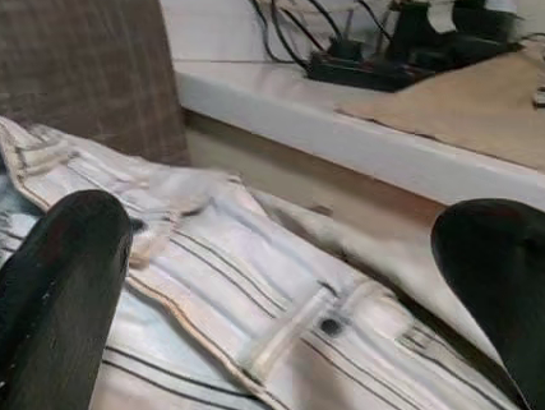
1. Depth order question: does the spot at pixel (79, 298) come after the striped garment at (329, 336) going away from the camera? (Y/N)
N
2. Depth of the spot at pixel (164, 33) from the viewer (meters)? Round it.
around 0.48 meters
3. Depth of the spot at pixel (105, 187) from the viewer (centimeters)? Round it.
around 23 centimeters
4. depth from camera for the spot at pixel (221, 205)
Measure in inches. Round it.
around 10 inches
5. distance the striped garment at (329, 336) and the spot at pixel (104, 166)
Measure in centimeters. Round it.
around 14 centimeters
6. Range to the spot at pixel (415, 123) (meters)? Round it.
around 0.43 meters
